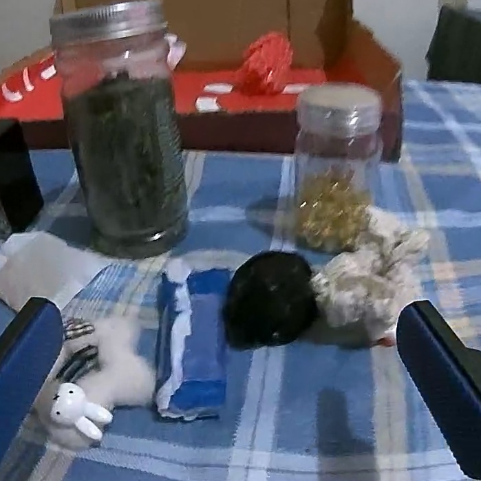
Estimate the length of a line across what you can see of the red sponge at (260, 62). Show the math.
Real size ≈ 4.9 cm
Edges: (245, 57), (288, 72)
Apparent size = √((288 − 245)² + (72 − 57)²) = 46 px
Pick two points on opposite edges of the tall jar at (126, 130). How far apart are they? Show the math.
Real size ≈ 5.4 cm
Edges: (69, 140), (177, 123)
Apparent size = √((177 − 69)² + (140 − 123)²) = 109 px
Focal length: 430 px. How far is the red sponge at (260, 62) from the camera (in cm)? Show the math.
Depth = focal length × real size / apparent size = 430 × 4.9 / 46 = 45.8 cm
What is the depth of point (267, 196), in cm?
26.5
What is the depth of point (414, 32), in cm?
123.2
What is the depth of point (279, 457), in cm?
11.8
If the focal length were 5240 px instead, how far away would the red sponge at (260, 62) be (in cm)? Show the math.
Depth = focal length × real size / apparent size = 5240 × 4.9 / 46 = 558.2 cm
